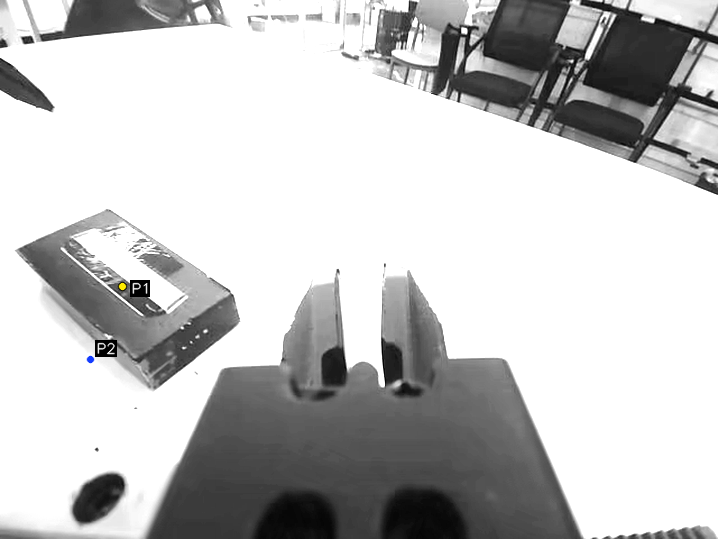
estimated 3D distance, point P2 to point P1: 4 cm
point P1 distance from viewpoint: 17 cm
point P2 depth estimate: 17 cm
